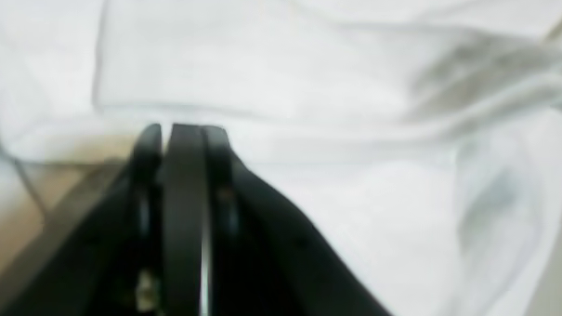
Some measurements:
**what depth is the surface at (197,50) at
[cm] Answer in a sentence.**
The camera sees the surface at (197,50) at a depth of 13.0 cm.

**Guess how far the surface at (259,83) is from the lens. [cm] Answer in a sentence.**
The distance between the camera and the surface at (259,83) comes out to 13.5 cm.

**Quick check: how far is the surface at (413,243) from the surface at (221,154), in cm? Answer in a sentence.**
The Euclidean distance from the surface at (413,243) to the surface at (221,154) measures 7.3 cm.

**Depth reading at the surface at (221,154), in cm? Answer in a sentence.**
The image puts the surface at (221,154) at a depth of 10.5 cm.

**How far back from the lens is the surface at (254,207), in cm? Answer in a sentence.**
The depth at the surface at (254,207) is 9.2 cm.

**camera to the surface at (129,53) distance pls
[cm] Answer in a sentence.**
Judging by eye, the surface at (129,53) is 12.4 cm from the camera.

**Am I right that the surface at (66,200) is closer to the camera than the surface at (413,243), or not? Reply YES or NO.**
YES

